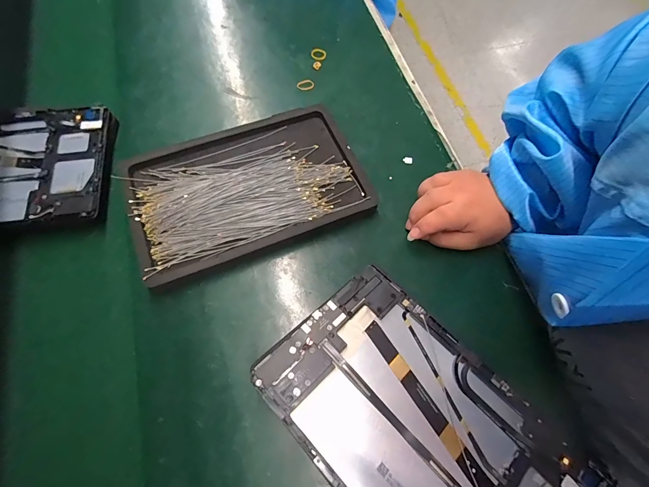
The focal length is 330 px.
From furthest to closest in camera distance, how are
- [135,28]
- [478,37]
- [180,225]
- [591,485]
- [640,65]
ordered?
[478,37], [135,28], [180,225], [591,485], [640,65]

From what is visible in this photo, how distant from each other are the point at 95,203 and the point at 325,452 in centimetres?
32.8

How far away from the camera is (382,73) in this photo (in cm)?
47.2

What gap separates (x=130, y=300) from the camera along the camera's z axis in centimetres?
32.5

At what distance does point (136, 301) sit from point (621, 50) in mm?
446

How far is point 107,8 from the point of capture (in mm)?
507

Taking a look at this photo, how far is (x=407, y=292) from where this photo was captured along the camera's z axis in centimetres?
33.9

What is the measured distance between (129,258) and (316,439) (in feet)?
0.85

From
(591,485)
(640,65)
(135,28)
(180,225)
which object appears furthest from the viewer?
(135,28)

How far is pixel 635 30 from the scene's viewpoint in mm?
222

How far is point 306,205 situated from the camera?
35.1 cm

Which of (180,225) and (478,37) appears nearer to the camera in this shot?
(180,225)

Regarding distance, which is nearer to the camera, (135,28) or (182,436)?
(182,436)

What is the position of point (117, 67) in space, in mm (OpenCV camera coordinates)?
(-287, -244, 454)

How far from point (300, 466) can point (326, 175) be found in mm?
283

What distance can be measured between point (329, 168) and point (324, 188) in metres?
0.03

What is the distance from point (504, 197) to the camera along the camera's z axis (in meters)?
0.32

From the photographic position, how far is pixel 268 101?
43.1cm

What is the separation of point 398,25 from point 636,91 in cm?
202.6

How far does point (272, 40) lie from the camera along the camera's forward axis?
478mm

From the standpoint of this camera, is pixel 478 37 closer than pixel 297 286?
No

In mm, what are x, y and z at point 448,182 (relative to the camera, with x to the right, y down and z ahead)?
(130, -64, 343)

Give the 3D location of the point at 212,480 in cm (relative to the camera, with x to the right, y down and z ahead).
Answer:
(-9.3, 19.7, 27.2)
